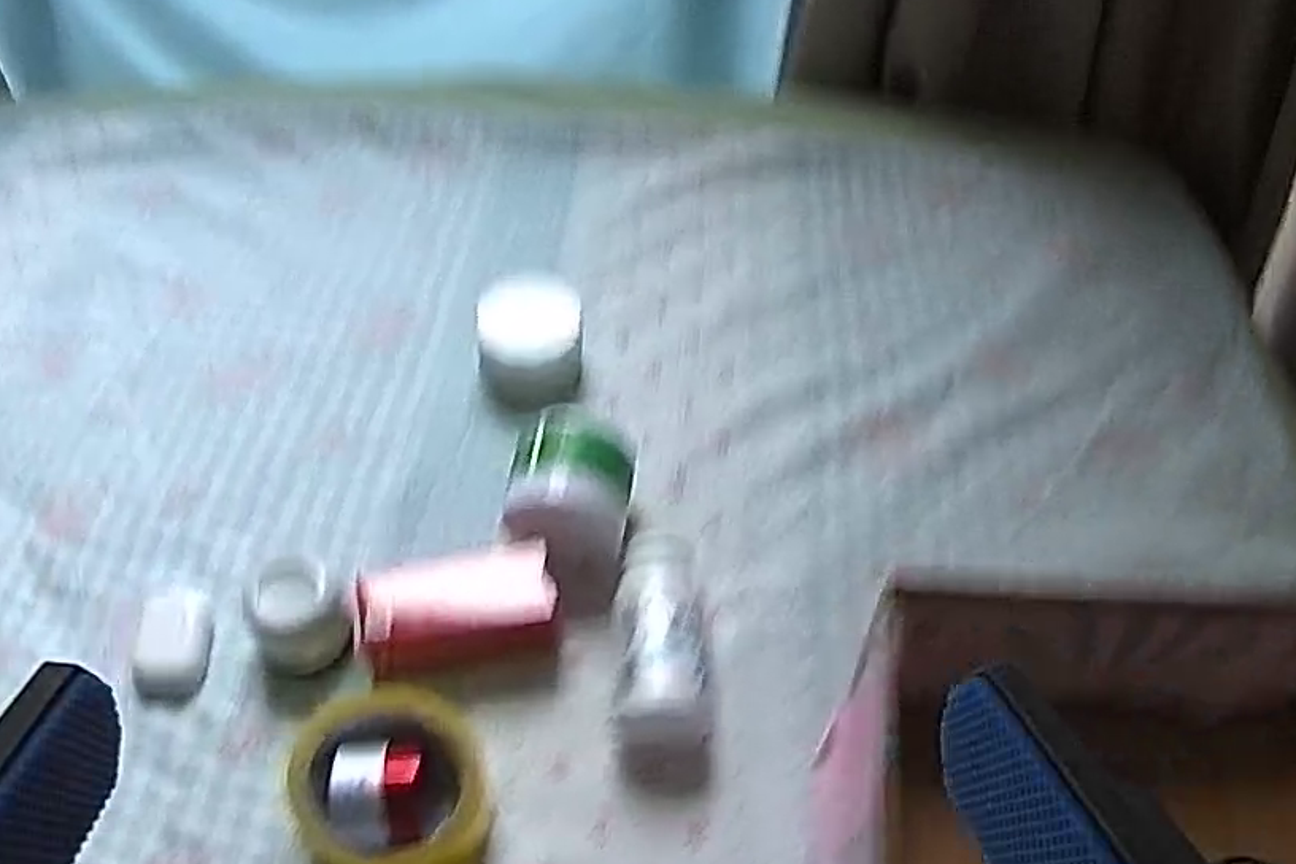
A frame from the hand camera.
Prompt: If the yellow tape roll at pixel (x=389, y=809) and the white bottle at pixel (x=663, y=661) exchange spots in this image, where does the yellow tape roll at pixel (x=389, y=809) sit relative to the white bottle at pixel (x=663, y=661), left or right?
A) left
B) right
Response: B

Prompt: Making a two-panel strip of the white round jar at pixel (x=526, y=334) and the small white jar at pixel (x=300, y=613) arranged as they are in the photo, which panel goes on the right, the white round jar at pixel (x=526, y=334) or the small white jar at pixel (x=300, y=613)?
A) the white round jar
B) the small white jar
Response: A

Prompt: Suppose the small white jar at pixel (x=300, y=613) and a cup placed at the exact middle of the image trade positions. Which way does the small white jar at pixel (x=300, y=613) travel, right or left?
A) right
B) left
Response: A

